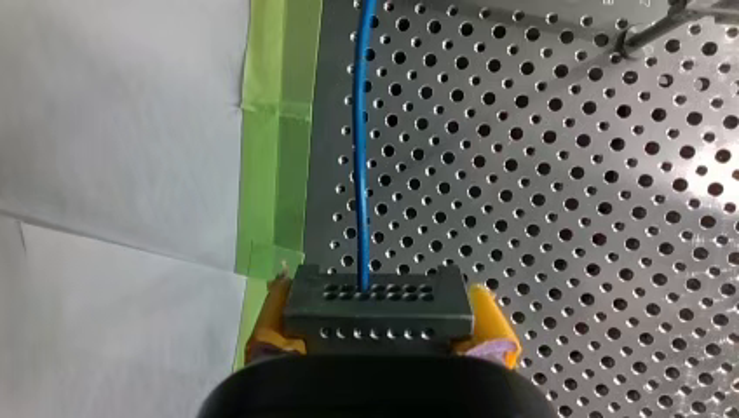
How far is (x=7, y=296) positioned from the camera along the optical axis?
44.3cm

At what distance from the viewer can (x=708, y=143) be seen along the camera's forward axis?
0.314 metres

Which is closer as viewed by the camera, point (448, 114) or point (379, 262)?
point (448, 114)

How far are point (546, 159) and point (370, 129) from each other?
0.115 m

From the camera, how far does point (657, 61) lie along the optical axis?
0.312 m

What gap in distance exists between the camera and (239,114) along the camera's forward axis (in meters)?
0.367

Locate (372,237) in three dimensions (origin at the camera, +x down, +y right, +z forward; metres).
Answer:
(0.010, 0.000, 0.363)

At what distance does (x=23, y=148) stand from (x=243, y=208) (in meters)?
0.194

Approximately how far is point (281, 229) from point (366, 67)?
0.417 feet

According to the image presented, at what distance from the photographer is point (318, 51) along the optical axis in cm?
34.9

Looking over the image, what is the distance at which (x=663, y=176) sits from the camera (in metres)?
0.321

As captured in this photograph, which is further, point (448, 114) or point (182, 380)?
point (182, 380)

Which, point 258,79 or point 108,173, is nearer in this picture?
point 258,79

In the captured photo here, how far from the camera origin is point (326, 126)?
1.170 feet

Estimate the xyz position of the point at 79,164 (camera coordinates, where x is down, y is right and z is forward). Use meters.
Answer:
(-0.046, -0.226, 0.407)

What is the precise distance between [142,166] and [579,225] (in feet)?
1.024

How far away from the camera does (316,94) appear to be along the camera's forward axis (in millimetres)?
354
